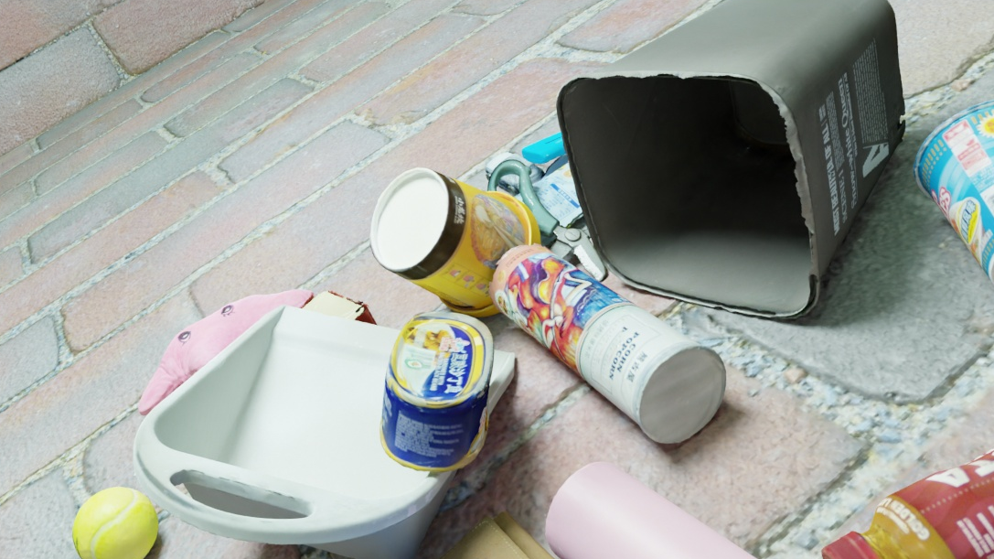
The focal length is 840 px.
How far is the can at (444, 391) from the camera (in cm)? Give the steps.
Edges: (445, 311), (430, 471)
True size across the view ≈ 11.1 cm
Size in the image = √((445 − 430)² + (471 − 311)²) = 161 px
Depth = focal length × true size / size in the image = 840 × 11.1 / 161 = 57.9 cm
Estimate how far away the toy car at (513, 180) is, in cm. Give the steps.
Edges: (497, 190), (534, 163)
True size across the view ≈ 5.1 cm
Size in the image = √((534 − 497)² + (190 − 163)²) = 46 px
Depth = focal length × true size / size in the image = 840 × 5.1 / 46 = 93.1 cm
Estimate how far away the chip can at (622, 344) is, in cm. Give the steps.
Edges: (493, 276), (715, 414)
True size across the view ≈ 19.8 cm
Size in the image = √((715 − 493)² + (414 − 276)²) = 261 px
Depth = focal length × true size / size in the image = 840 × 19.8 / 261 = 63.7 cm
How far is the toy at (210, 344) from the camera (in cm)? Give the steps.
Edges: (137, 410), (311, 291)
True size across the view ≈ 20.7 cm
Size in the image = √((311 − 137)² + (410 − 291)²) = 211 px
Depth = focal length × true size / size in the image = 840 × 20.7 / 211 = 82.4 cm
